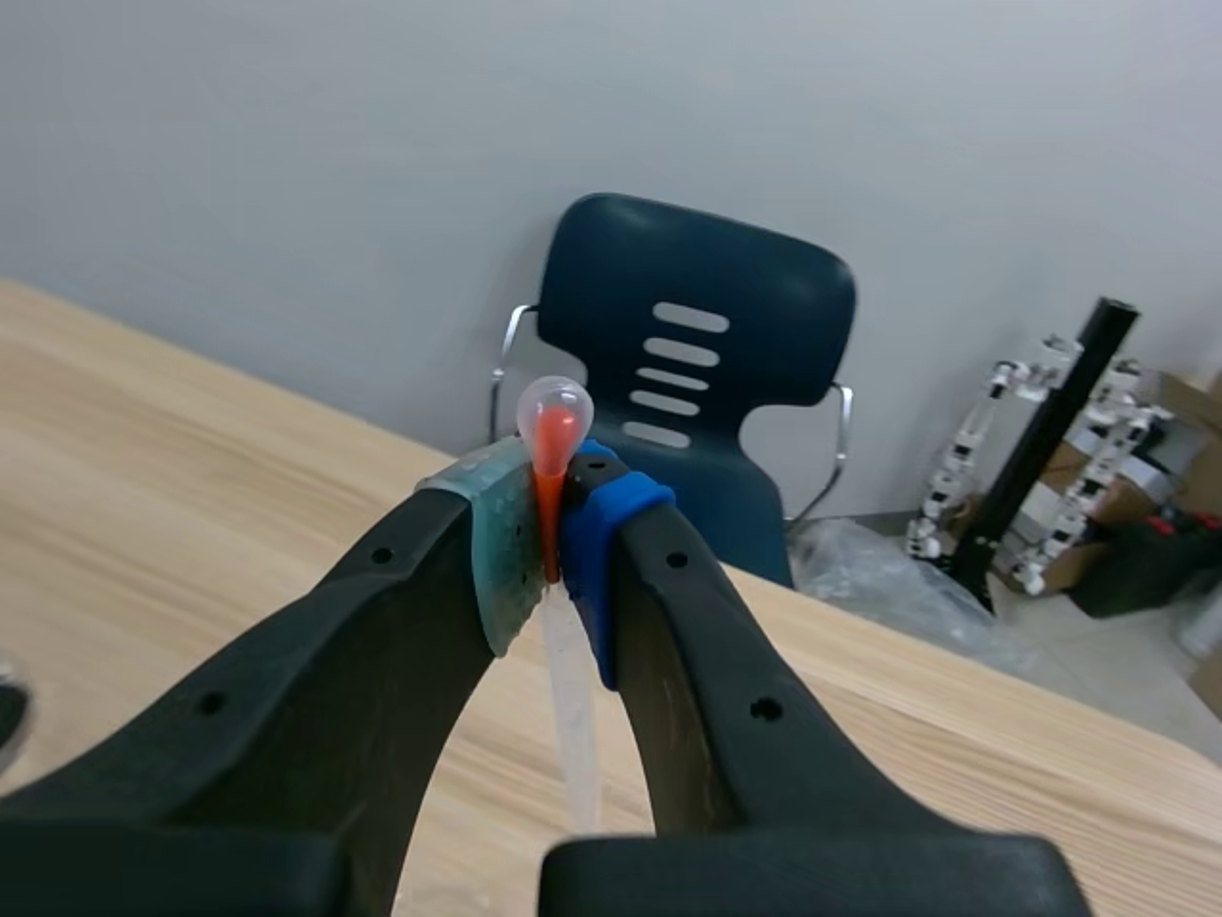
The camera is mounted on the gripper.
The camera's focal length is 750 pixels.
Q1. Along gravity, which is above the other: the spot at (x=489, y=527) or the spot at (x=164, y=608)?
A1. spot at (x=489, y=527)

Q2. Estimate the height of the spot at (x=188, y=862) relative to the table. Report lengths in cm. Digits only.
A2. 27.9

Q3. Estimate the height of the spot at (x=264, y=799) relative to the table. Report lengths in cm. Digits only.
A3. 26.3

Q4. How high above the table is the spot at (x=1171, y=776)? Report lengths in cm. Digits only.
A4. 0.0

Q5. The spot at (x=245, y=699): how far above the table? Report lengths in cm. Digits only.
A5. 26.8

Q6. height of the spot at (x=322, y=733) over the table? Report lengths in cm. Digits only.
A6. 26.1

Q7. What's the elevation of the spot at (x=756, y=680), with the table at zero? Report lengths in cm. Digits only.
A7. 27.6

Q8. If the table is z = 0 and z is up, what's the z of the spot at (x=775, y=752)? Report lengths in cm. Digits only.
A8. 27.8

